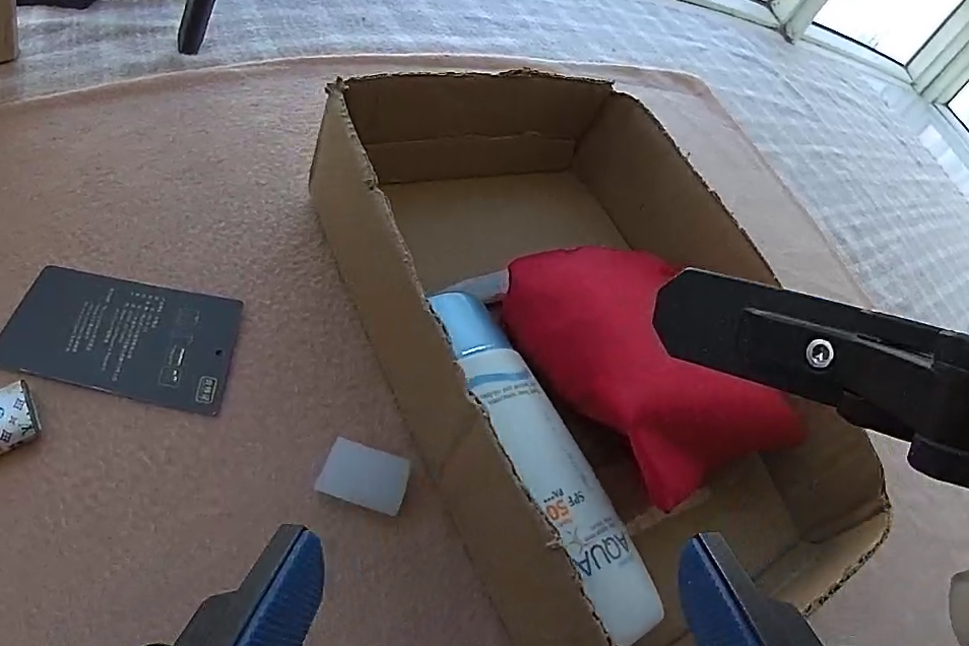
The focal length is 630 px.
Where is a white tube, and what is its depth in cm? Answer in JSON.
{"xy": [562, 485], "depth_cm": 20.8}
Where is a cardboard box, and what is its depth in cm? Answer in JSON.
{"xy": [438, 178], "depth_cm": 30.7}
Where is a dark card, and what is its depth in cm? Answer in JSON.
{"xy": [105, 333], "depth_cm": 20.6}
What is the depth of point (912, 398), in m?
0.082
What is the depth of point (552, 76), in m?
0.289
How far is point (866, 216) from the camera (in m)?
0.545
